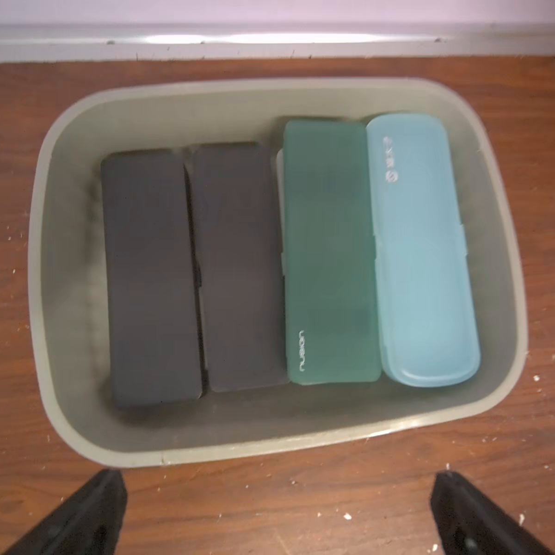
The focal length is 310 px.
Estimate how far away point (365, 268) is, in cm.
24.9
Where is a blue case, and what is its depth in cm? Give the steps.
Pixel: (427, 309)
Endpoints: (399, 113), (435, 386)
Span in the image = √((435 - 399)² + (386 - 113)²) = 275 px
Real span ≈ 21.8 cm
Distance = focal length × real span / span in the image = 310 × 21.8 / 275 = 24.6 cm
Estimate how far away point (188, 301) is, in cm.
25.1
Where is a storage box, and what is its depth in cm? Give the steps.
Pixel: (288, 417)
Endpoints: (28, 289), (515, 237)
Span in the image = √((515 - 28)² + (289 - 237)²) = 490 px
Real span ≈ 36.9 cm
Distance = focal length × real span / span in the image = 310 × 36.9 / 490 = 23.3 cm
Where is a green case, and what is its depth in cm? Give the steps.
Pixel: (328, 216)
Endpoints: (322, 120), (334, 382)
Span in the image = √((334 - 322)² + (382 - 120)²) = 262 px
Real span ≈ 20.0 cm
Distance = focal length × real span / span in the image = 310 × 20.0 / 262 = 23.7 cm
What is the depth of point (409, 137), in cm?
27.1
